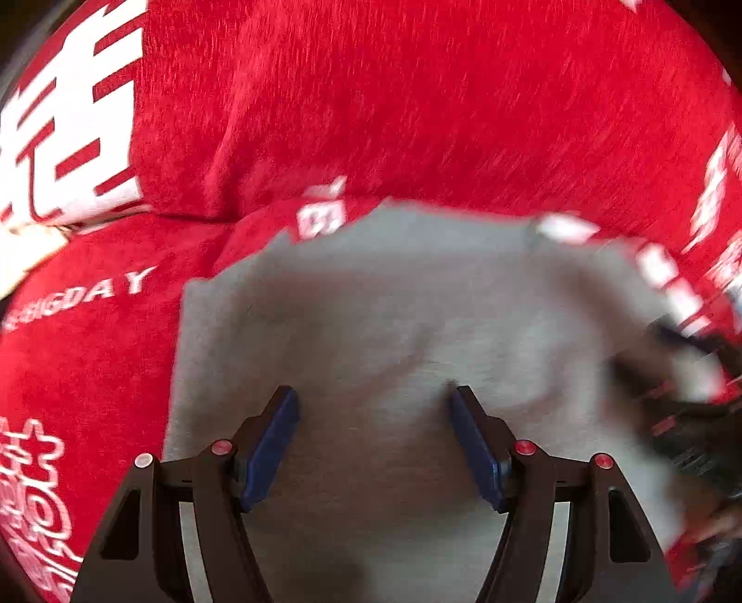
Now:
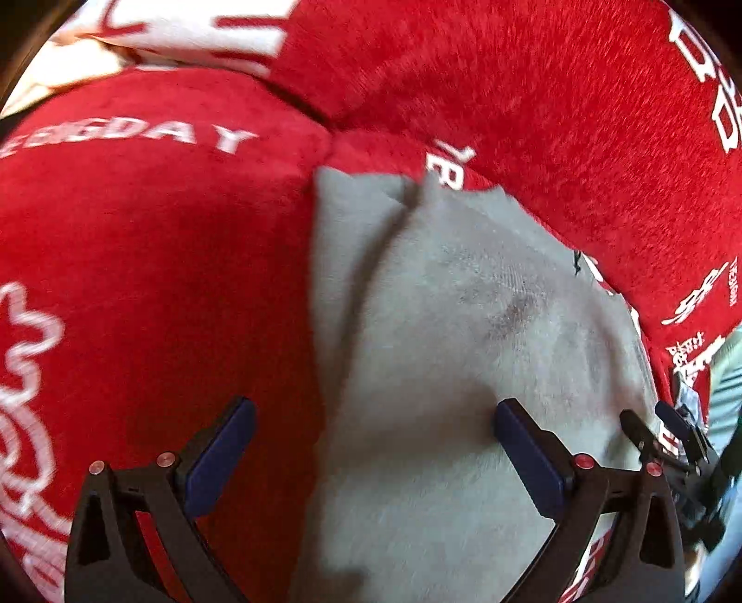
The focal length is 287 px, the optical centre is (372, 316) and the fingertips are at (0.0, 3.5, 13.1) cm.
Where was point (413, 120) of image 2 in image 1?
[268, 186]
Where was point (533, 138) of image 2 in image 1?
[378, 133]
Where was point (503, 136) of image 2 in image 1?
[350, 151]
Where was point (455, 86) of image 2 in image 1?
[271, 137]
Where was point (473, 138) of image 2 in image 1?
[330, 169]
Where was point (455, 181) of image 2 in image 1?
[333, 221]
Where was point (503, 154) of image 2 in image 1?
[367, 165]
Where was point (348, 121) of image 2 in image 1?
[229, 214]
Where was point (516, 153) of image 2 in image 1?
[377, 157]
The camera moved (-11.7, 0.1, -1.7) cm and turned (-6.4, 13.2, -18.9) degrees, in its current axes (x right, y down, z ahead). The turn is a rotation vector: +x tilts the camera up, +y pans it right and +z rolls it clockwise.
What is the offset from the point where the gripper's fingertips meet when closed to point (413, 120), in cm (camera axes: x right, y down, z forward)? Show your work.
In image 1: (268, 186)
Lens distortion: too large to triangulate
Depth ≈ 18.7 cm
Right of the camera ≈ 3.2 cm
Down from the camera ≈ -15.5 cm
From the fingertips = (right, down, depth) - fingertips = (3.2, -15.5, 18.7) - (0.0, 3.5, 13.1) = (3.2, -19.0, 5.6) cm
If I closed now, would that point be between the fingertips? no
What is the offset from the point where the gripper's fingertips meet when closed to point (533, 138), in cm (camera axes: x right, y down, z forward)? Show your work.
In image 1: (378, 133)
Lens distortion: too large to triangulate
Depth ≈ 17.1 cm
Right of the camera ≈ 12.9 cm
Down from the camera ≈ -14.3 cm
From the fingertips = (right, down, depth) - fingertips = (12.9, -14.3, 17.1) - (0.0, 3.5, 13.1) = (12.9, -17.8, 4.0) cm
If I closed now, would that point be between the fingertips? no
